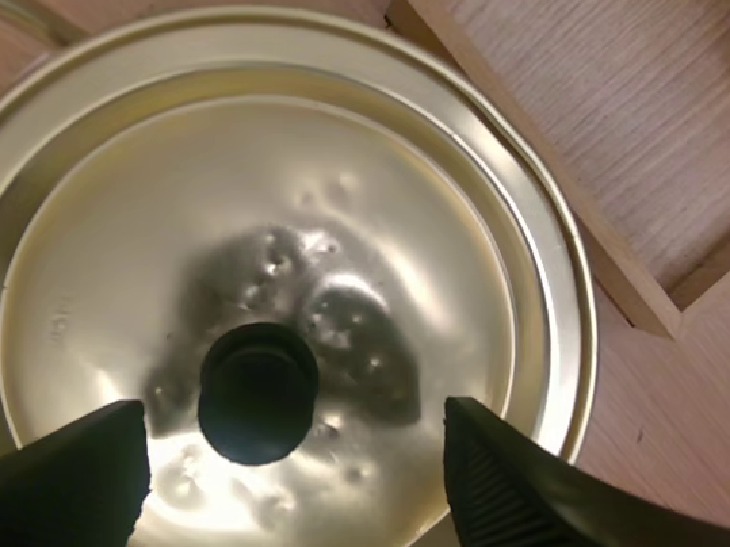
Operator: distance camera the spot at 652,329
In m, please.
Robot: Estimated at 0.207 m.
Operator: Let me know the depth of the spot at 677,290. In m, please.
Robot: That's 0.208 m.
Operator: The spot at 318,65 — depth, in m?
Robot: I'd estimate 0.122 m.
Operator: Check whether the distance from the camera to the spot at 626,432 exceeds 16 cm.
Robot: Yes.
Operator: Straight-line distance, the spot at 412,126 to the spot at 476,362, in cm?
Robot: 6.2 cm
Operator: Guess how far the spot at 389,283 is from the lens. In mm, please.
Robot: It's roughly 132 mm from the lens.
